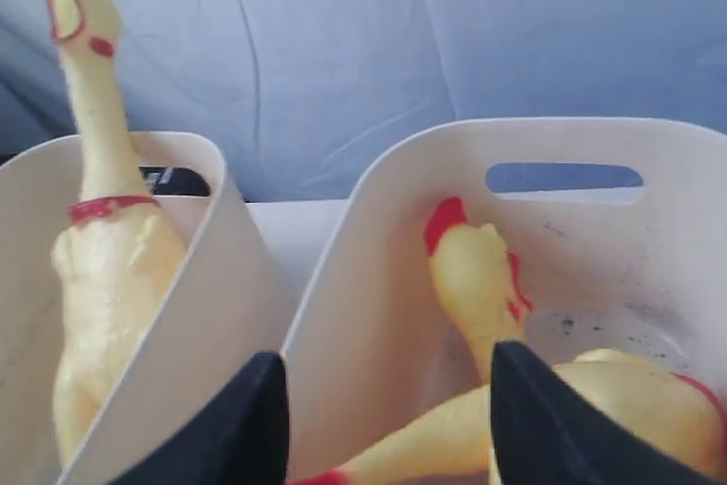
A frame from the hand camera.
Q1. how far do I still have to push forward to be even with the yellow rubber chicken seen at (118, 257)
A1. approx. 8.0 in

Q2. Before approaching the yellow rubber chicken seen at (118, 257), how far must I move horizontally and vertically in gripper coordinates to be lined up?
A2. left 5.7 in, down 2.1 in

